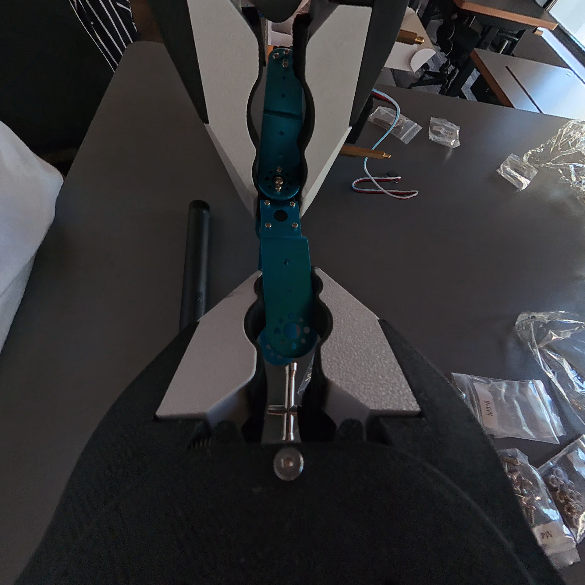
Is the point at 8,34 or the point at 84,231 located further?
the point at 8,34

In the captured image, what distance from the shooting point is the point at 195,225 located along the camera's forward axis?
0.624 ft

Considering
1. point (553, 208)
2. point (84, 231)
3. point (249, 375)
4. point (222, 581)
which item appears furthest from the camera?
point (553, 208)

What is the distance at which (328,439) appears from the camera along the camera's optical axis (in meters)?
0.156

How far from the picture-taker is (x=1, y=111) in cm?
73.5

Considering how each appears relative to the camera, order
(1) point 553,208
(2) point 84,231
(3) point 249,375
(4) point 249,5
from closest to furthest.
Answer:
(3) point 249,375
(4) point 249,5
(2) point 84,231
(1) point 553,208

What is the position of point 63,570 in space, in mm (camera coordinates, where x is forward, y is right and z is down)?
(38, -35, 43)

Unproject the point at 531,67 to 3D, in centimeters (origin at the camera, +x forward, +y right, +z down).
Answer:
(152.2, 148.4, -139.5)

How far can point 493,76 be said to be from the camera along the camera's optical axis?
136.8 cm

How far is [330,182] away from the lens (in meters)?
0.255

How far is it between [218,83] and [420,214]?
0.225 metres

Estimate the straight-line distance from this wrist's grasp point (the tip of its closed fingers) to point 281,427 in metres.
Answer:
0.099

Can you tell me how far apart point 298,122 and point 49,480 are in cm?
24.8

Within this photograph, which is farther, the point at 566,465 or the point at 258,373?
the point at 566,465

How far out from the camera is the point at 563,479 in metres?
0.169

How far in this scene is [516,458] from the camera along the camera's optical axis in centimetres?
16.6

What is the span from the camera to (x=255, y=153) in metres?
0.127

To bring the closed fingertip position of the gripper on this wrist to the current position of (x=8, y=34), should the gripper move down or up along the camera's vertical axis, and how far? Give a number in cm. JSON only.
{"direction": "up", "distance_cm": 67.3}

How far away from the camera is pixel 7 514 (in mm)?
121

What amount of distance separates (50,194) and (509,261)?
0.412 metres

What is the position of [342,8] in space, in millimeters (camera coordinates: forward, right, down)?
(92, 19, -107)

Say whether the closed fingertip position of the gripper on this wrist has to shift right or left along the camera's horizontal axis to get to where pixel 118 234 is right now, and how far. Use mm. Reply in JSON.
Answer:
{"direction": "left", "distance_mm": 135}

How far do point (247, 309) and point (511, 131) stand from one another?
1.612 ft

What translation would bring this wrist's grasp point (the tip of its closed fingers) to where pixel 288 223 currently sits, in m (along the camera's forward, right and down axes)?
(-0.013, -0.001, -0.026)

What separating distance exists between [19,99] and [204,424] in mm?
1214

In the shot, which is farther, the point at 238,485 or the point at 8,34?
the point at 8,34
